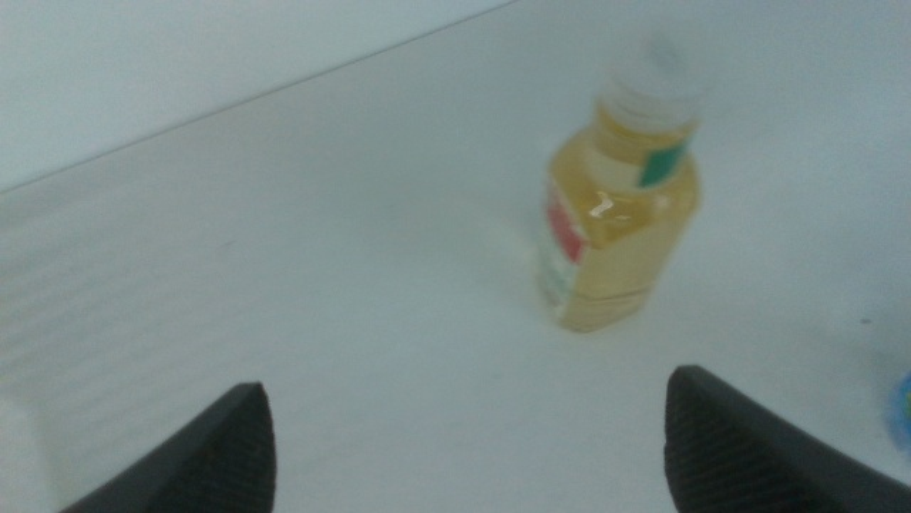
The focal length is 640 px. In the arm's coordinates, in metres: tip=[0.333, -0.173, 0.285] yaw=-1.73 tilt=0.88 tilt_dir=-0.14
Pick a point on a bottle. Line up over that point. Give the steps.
Bottle: pixel (621, 204)
Spot straight below the gripper: below the image
Offset right in the image ≈ 0.064 m
Offset up in the image ≈ 0.123 m
Image right, in the arm's axes = (cos(yaw), sin(yaw)) = (cos(-1.73), sin(-1.73)) = (-0.159, -0.987)
Image up, in the arm's axes = (-sin(yaw), cos(yaw)) = (0.987, -0.159)
Move = offset right × image right + offset up × image up = 0.064 × (-0.159, -0.987) + 0.123 × (0.987, -0.159) = (0.111, -0.083) m
Goal = tip + move = (0.333, -0.173) + (0.111, -0.083) = (0.444, -0.256) m
Length of the move = √(0.111² + (-0.083)²) = 0.139 m
Lined up before moving (within 0.02 m)? 0.139 ≥ 0.02, so no
